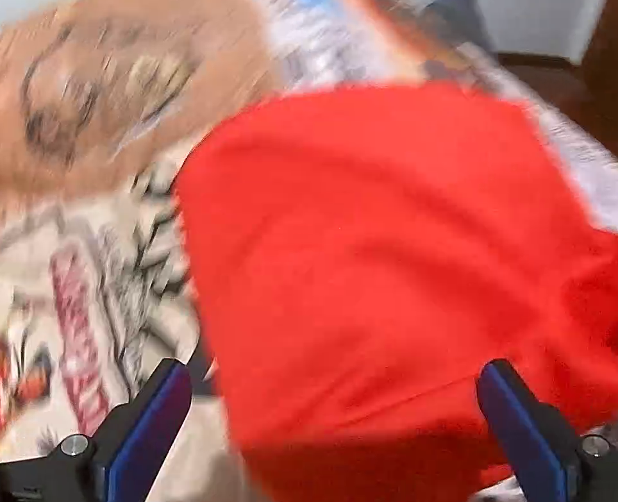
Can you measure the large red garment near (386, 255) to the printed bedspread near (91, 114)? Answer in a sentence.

A string stretched from the large red garment near (386, 255) to the printed bedspread near (91, 114) would measure 14.9 inches.

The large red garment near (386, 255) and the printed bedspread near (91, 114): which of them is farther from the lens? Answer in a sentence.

Comparing the large red garment near (386, 255) with the printed bedspread near (91, 114), the object at greater depth is the printed bedspread.

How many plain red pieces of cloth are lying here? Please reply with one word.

One

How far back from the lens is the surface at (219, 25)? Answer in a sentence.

Along the camera's viewing axis, the surface at (219, 25) is 17.7 inches out.

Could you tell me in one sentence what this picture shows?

A blurry close-up shows a bright red piece of cloth lying on a colorful printed fabric, with two gripper fingers at the bottom of the view.

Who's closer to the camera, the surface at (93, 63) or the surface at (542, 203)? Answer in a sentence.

Of the surface at (93, 63) and the surface at (542, 203), the one in front from the camera's view is the surface at (542, 203).

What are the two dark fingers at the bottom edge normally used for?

Gripping and picking up objects

